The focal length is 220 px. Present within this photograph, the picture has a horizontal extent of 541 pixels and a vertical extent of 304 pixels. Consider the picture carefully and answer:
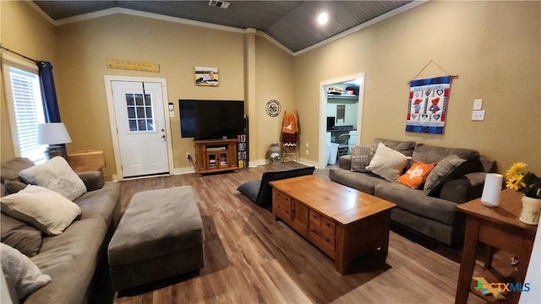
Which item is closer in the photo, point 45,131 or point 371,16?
point 45,131

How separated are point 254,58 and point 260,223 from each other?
3.95 metres

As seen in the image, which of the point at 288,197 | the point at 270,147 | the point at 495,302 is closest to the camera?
the point at 495,302

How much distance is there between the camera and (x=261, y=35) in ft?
17.2

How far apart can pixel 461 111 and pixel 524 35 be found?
0.86 meters

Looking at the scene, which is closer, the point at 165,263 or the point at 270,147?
the point at 165,263

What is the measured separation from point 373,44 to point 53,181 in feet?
15.3

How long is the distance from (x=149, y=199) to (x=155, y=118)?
9.07ft

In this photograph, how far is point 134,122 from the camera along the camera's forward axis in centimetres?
435

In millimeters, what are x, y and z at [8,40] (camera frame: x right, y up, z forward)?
(-2932, 1251, 2453)

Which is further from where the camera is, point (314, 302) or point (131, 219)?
point (131, 219)

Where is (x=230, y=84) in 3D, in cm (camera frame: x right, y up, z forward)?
(-93, 155, 507)

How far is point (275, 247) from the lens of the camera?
2.17 m

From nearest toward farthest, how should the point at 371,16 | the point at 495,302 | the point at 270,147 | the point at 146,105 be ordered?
1. the point at 495,302
2. the point at 371,16
3. the point at 146,105
4. the point at 270,147

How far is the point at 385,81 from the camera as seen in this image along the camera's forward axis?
11.8 feet

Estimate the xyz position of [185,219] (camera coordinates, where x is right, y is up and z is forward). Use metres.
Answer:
(-0.69, -0.55, 1.79)

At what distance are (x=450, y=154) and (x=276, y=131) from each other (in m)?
3.81

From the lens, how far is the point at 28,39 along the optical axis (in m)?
2.88

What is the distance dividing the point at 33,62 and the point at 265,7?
11.7 feet

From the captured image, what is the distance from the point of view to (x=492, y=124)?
8.05 feet

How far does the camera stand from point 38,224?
5.09 feet

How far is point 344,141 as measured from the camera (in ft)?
19.9

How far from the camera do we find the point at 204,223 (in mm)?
2643
